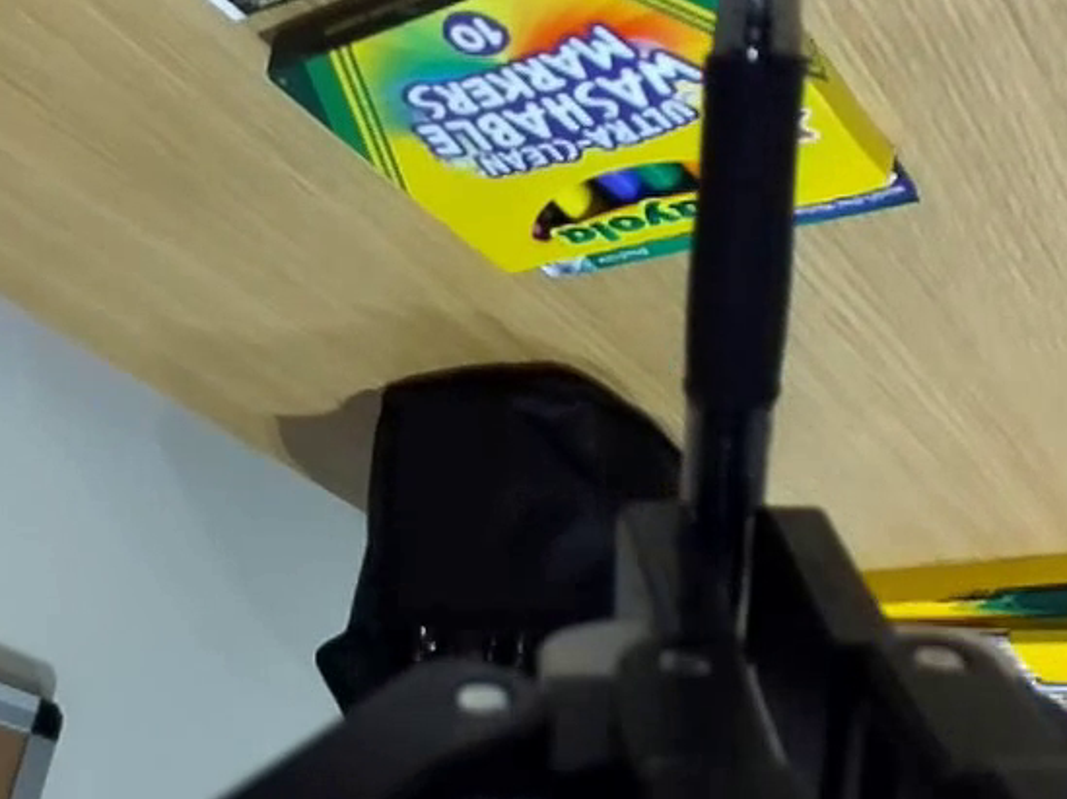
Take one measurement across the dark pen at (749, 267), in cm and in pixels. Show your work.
True size ≈ 1.1 cm
Edge pixels: (692, 263), (791, 270)
Size in pixels = √((791 - 692)² + (270 - 263)²) = 99 px
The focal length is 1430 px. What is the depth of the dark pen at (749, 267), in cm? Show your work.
Distance = focal length × true size / size in pixels = 1430 × 1.1 / 99 = 15.9 cm
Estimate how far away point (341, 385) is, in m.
0.734
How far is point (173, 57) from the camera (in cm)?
49.3
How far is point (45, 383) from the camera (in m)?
0.763
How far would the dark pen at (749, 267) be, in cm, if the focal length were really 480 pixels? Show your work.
Distance = focal length × true size / size in pixels = 480 × 1.1 / 99 = 5.3 cm
